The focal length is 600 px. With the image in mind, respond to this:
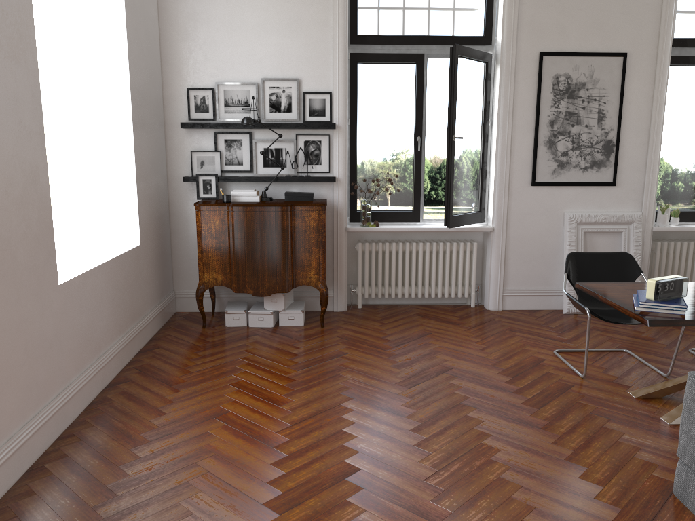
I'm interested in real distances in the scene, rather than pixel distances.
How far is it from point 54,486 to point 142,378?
1494mm

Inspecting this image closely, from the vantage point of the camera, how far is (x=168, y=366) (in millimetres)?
4770

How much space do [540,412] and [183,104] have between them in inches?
173

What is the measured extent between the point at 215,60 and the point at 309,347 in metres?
2.99

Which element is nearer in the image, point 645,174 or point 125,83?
point 125,83

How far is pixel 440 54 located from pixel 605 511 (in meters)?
4.81

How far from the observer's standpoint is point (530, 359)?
16.2ft

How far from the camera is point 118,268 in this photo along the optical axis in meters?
4.68

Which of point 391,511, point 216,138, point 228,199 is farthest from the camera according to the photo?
point 216,138

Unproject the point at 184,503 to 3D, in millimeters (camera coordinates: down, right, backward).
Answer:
(1113, -790, -2911)

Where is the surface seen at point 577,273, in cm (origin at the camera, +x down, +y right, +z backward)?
(0, 188, -493)

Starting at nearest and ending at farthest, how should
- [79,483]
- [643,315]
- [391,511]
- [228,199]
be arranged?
[391,511] → [79,483] → [643,315] → [228,199]

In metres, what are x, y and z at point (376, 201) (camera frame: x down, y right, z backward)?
(-0.78, 0.31, -6.53)

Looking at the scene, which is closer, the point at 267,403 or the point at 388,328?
the point at 267,403

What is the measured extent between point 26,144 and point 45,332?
3.47 feet

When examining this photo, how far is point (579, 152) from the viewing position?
20.4ft

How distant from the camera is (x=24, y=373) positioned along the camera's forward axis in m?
3.22

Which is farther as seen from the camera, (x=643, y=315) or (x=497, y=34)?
(x=497, y=34)

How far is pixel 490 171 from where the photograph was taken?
6461mm

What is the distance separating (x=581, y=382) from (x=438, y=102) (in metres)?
5.96

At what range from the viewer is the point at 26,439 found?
320cm

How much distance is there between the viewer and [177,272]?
6319 mm

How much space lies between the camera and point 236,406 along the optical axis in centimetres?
403
